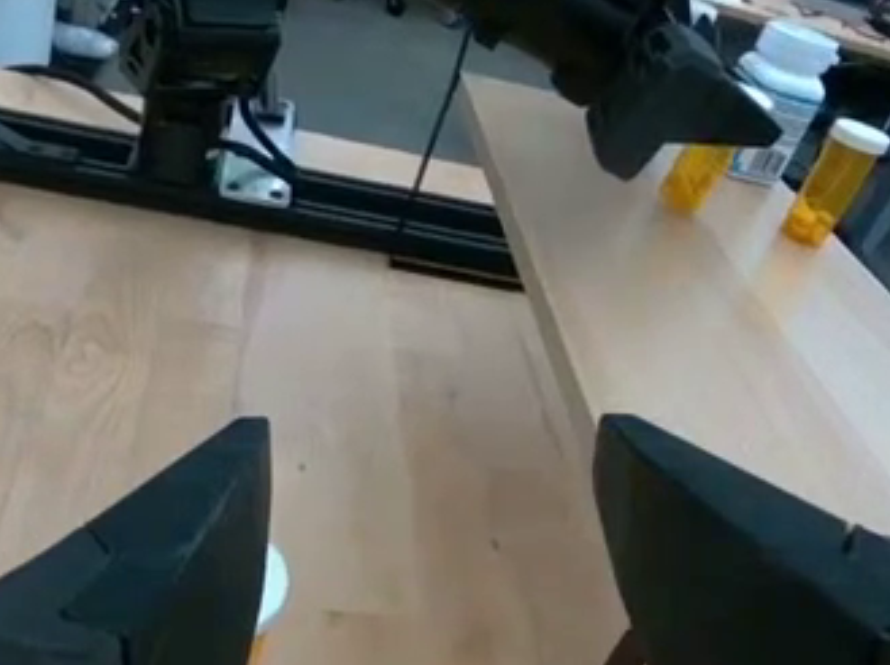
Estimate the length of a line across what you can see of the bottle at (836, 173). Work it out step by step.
Real size ≈ 6.4 cm
Opposite edges: (793, 239), (867, 126)
Apparent size = √((867 − 793)² + (239 − 126)²) = 135 px
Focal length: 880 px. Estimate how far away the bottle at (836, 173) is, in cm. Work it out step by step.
Depth = focal length × real size ÷ apparent size = 880 × 6.4 ÷ 135 = 41.7 cm
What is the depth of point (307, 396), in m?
0.483
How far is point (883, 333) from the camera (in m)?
0.380
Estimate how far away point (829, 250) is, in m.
0.446
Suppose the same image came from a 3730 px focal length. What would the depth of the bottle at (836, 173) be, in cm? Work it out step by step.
Depth = focal length × real size ÷ apparent size = 3730 × 6.4 ÷ 135 = 176.8 cm
